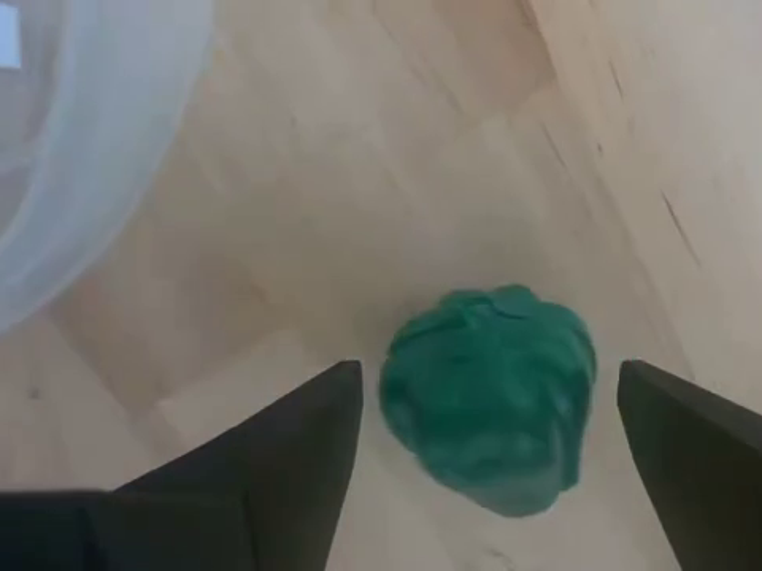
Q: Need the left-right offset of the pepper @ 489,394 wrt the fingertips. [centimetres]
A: left: 0.3 cm
